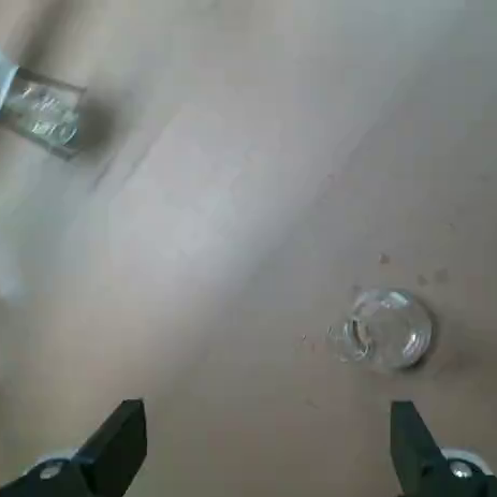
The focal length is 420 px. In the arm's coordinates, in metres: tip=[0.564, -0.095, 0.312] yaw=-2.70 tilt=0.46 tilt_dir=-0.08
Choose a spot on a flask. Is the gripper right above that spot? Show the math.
Flask: pixel (384, 327)
Going straight down, the gripper lands at: (402, 339)
Gap right in the picture: about -0.019 m
Gap up in the picture: about 0.011 m
Picture right, in the arm's axes = (cos(yaw), sin(yaw)) = (cos(-2.70), sin(-2.70)) = (-0.904, -0.427)
Picture up, in the arm's axes = (-sin(yaw), cos(yaw)) = (0.427, -0.904)
Move = gap right * picture right + gap up * picture up = -0.019 * (-0.904, -0.427) + 0.011 * (0.427, -0.904) = (0.022, -0.002) m
Target = tip + move = (0.564, -0.095) + (0.022, -0.002) = (0.586, -0.097) m
Length of the move = sqrt(0.022^2 + (-0.002)^2) = 0.022 m
Lined up (within 0.02 m)? 0.022 >= 0.02, so no
